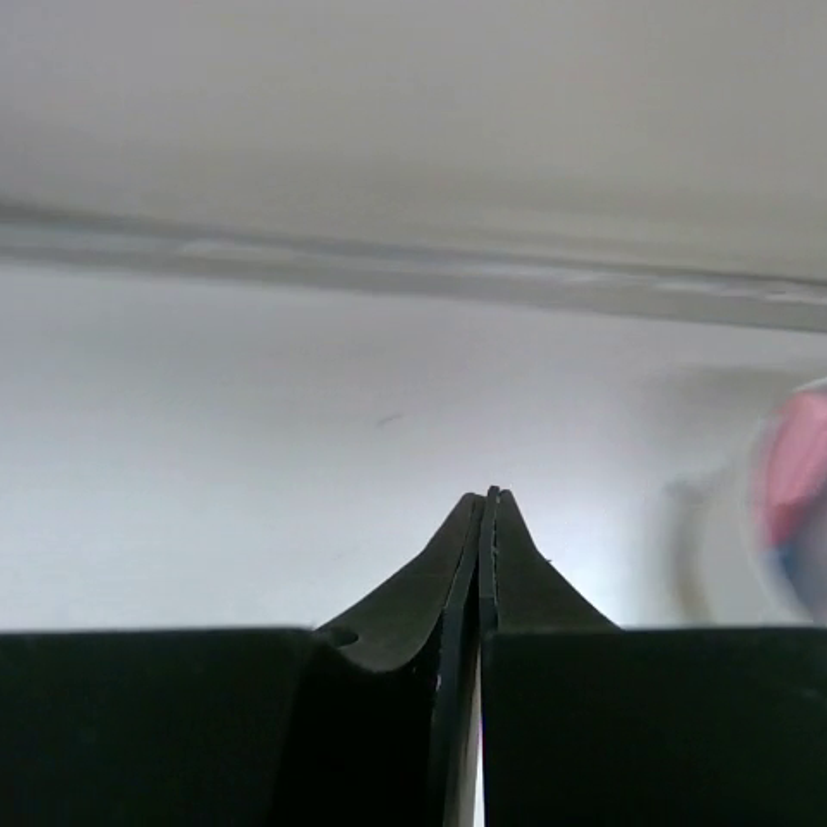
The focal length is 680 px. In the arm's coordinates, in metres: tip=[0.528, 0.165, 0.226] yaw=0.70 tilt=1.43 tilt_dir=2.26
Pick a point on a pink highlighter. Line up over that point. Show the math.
Pink highlighter: at (814, 431)
Going straight down, the gripper lands at: (458, 681)
Gap right in the image ≈ 0.136 m
Gap up in the image ≈ 0.078 m
Image right, in the arm's axes = (cos(yaw), sin(yaw)) = (cos(0.70), sin(0.70)) = (0.765, 0.644)
Image up, in the arm's axes = (-sin(yaw), cos(yaw)) = (-0.644, 0.765)
Move = gap right × image right + gap up × image up = 0.136 × (0.765, 0.644) + 0.078 × (-0.644, 0.765) = (0.054, 0.147) m
New position = tip + move = (0.528, 0.165) + (0.054, 0.147) = (0.582, 0.312) m
Distance to move = √(0.054² + 0.147²) = 0.157 m
Lined up before the move (within 0.02 m)? 0.157 ≥ 0.02, so no
